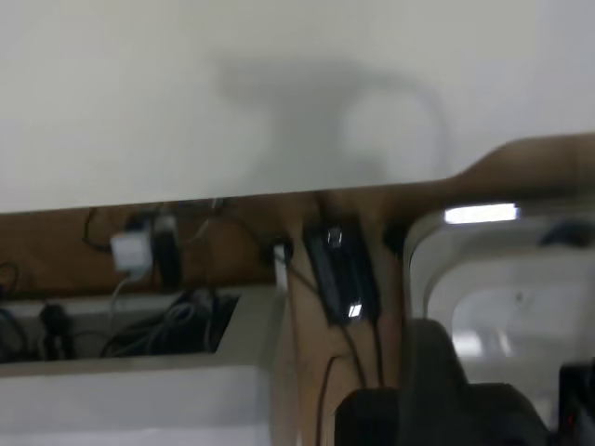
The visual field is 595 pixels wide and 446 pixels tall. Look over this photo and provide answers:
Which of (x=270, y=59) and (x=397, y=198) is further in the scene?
(x=397, y=198)

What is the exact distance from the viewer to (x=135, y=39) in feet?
1.355

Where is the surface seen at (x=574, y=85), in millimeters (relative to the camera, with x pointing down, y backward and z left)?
(-101, -403, -189)

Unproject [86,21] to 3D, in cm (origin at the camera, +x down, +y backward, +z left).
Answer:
(-14.9, -41.2, 15.5)

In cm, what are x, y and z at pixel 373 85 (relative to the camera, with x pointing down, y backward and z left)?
(-10.4, -41.1, -5.0)

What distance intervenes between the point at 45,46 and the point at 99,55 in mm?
40

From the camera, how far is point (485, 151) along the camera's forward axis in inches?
16.48

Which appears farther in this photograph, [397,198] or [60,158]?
[397,198]

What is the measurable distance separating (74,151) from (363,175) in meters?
0.221

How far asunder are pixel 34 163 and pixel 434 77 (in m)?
0.307

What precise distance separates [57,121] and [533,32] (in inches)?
13.73

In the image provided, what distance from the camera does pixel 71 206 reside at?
1.474 ft

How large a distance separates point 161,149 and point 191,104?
0.137 feet

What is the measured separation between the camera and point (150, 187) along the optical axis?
441mm

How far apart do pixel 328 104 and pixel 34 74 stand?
218 millimetres

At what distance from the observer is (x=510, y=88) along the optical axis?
40.6 cm

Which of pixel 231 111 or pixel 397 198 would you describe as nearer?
pixel 231 111

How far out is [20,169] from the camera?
44.4cm

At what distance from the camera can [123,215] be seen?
54.2 centimetres

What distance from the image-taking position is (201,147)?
431 millimetres

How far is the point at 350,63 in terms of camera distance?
408 millimetres
